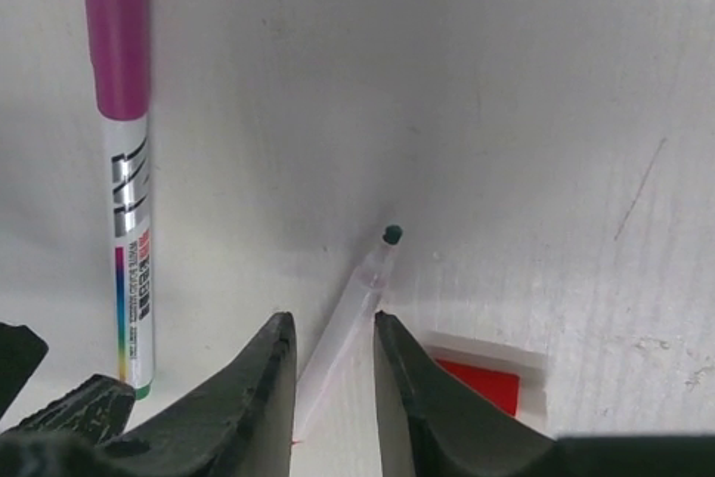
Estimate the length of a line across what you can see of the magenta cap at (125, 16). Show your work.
Actual size: about 1.2 cm
Endpoints: (87, 17), (148, 16)
Size in the image = sqrt((148 - 87)^2 + (17 - 16)^2) = 61 px
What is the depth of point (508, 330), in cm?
15.2
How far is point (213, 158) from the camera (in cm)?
14.8
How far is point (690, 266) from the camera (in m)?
0.129
